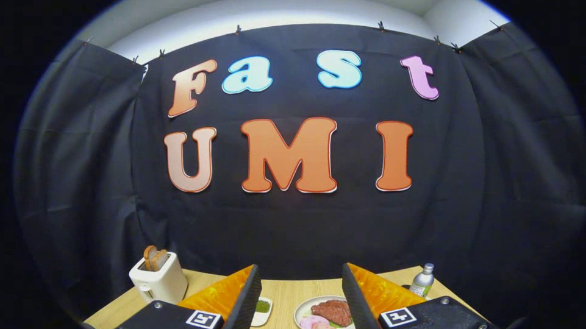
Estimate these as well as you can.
Check: the surface at (271, 70) nearer than 30 cm to camera?
nope
Camera-to-surface at (166, 278) range? Answer in a sentence.
The camera is separated from the surface at (166, 278) by 39.2 cm.
So how far is the surface at (337, 321) from the surface at (250, 142)? Answer in a sentence.
Measured point to point, the surface at (337, 321) and the surface at (250, 142) are 75.6 cm apart.
From where the camera sits, does the surface at (453, 156) lie nearer than the surface at (337, 321)?
nope
Distance between the surface at (453, 156) and the surface at (447, 69) please
Answer in a sentence.
A straight line from the surface at (453, 156) to the surface at (447, 69) would be 52.3 cm long.
Please tell me the depth of the surface at (250, 142) as seen from the camera. Answer in a sentence.
The camera is separated from the surface at (250, 142) by 76.2 cm.
Would the surface at (472, 162) be more than 30 cm from the camera in this shot?
yep
What distance is the surface at (447, 69) from the camera at? Answer in a sentence.
Looking through the camera, the surface at (447, 69) is about 65.9 cm away.
